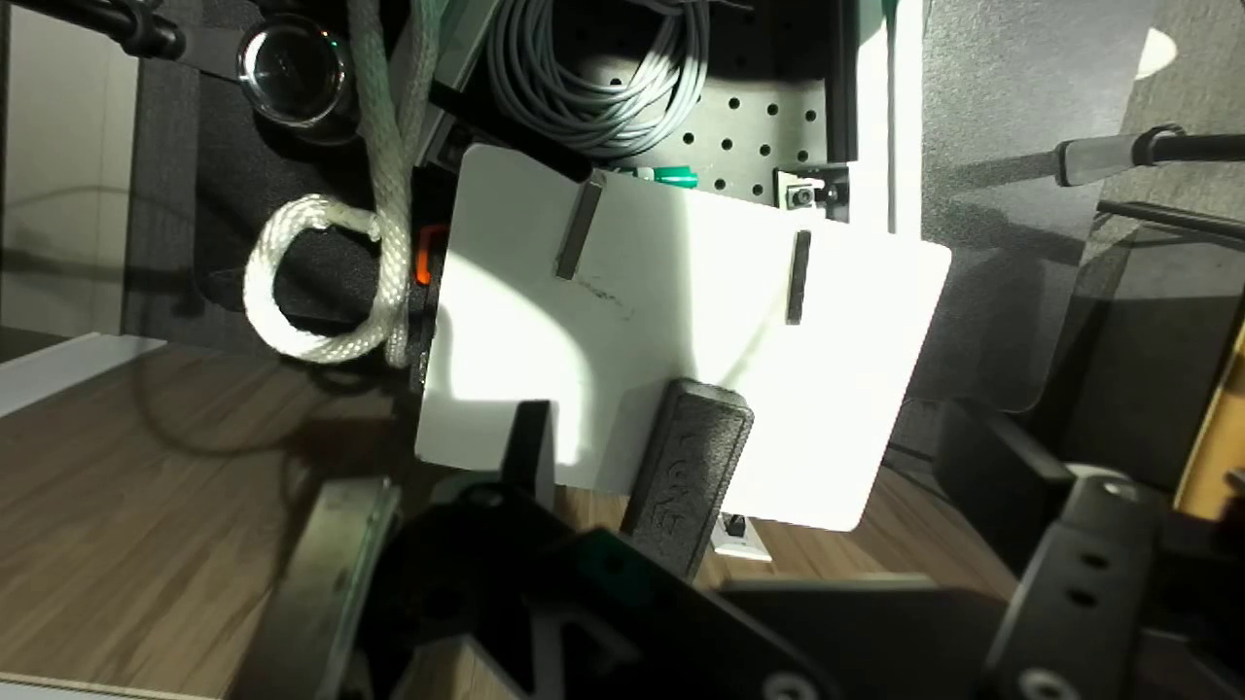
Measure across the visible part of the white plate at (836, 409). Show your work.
True span ≈ 30.2 cm
Opposite edges: (440, 300), (904, 392)
Span in the image = √((904 − 440)² + (392 − 300)²) = 473 px
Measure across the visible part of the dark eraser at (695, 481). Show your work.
True span ≈ 5.5 cm
Opposite edges: (641, 463), (725, 491)
Span in the image = √((725 − 641)² + (491 − 463)²) = 89 px
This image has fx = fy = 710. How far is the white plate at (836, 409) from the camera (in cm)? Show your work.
Distance = focal length × true span ÷ span in the image = 710 × 30.2 ÷ 473 = 45.3 cm
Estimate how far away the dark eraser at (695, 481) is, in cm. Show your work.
Distance = focal length × true span ÷ span in the image = 710 × 5.5 ÷ 89 = 43.9 cm
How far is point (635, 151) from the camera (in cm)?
44.3
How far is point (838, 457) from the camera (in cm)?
47.6
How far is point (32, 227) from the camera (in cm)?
129.9
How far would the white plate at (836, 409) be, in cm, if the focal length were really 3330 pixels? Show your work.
Distance = focal length × true span ÷ span in the image = 3330 × 30.2 ÷ 473 = 212.6 cm
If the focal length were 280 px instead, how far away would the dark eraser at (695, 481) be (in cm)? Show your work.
Distance = focal length × true span ÷ span in the image = 280 × 5.5 ÷ 89 = 17.3 cm
